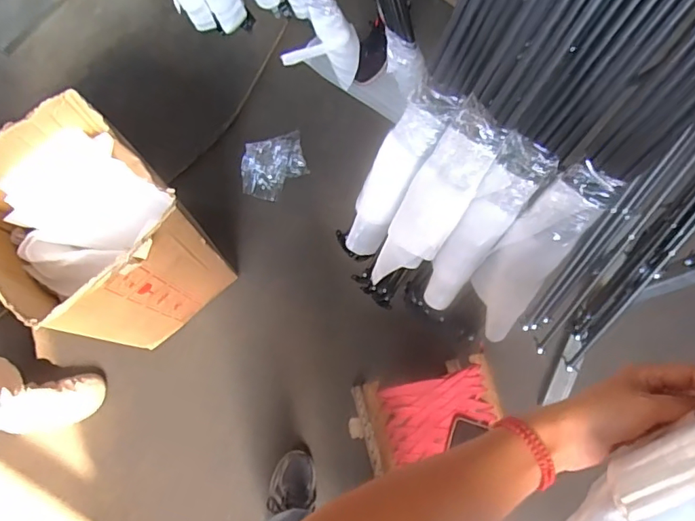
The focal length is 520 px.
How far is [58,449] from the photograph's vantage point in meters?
1.17

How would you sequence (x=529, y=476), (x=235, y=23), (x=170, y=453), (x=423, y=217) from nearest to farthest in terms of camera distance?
(x=529, y=476) < (x=423, y=217) < (x=235, y=23) < (x=170, y=453)

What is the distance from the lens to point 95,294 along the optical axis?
2.646 feet

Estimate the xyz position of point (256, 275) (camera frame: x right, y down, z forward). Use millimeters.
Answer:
(-232, 39, 1320)

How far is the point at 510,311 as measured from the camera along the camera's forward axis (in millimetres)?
604

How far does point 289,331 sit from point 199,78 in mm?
799

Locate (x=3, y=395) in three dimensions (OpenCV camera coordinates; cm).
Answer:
(-70.5, 27.7, 104.5)

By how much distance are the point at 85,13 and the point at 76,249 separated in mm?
859

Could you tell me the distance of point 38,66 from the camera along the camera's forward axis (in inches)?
57.27

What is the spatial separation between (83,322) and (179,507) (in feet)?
1.89

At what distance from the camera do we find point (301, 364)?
1282 mm

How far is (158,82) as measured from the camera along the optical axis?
4.839 ft

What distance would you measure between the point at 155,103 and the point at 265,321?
2.412 feet

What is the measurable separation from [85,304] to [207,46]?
0.96m

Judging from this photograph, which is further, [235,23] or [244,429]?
[244,429]

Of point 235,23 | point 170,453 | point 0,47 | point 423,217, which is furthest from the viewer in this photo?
point 0,47

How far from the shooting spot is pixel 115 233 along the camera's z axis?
107.5 centimetres

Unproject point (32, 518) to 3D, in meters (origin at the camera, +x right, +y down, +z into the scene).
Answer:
(-0.706, 0.579, 1.148)

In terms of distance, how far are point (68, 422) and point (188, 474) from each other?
0.986ft

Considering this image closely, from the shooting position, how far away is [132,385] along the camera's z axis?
1.24 m

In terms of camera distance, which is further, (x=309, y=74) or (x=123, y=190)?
(x=309, y=74)

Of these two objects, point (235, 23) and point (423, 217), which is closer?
point (423, 217)

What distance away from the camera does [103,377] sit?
1238 millimetres
